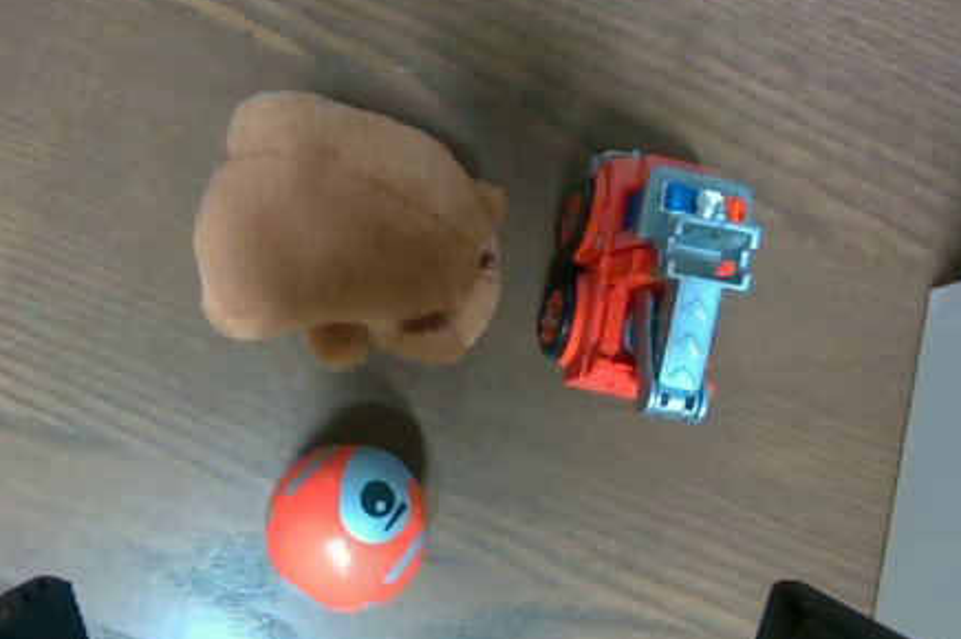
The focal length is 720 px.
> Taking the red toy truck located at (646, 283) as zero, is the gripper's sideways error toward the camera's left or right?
left
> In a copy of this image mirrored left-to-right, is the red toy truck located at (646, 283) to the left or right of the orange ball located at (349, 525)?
left
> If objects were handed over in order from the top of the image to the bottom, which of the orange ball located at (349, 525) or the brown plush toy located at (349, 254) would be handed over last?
the orange ball
